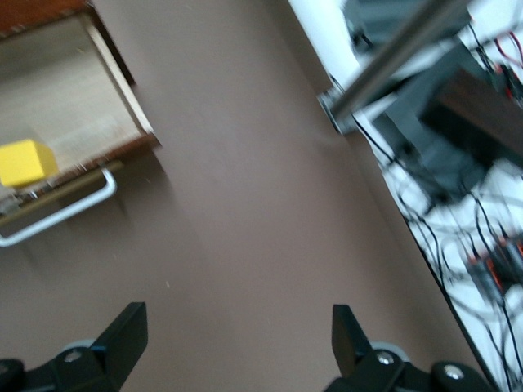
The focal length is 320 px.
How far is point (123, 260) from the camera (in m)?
0.554
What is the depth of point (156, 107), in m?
0.585
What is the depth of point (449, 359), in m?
0.621
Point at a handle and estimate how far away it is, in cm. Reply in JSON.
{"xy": [65, 212], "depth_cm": 42.4}
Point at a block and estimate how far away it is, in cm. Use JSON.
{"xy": [25, 161], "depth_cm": 36.5}
